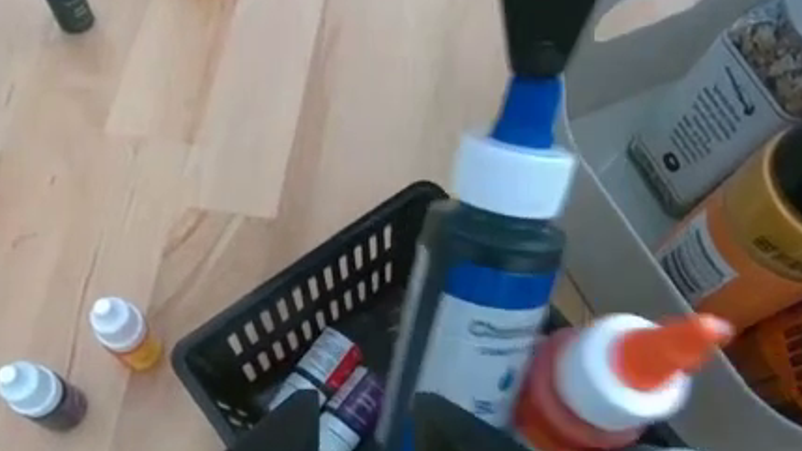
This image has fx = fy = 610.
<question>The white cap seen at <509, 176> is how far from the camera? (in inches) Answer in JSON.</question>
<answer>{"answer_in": 5.4}</answer>
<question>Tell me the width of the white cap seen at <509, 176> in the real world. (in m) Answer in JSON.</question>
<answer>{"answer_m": 0.015}</answer>
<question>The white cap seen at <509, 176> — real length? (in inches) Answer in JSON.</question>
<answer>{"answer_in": 1.0}</answer>
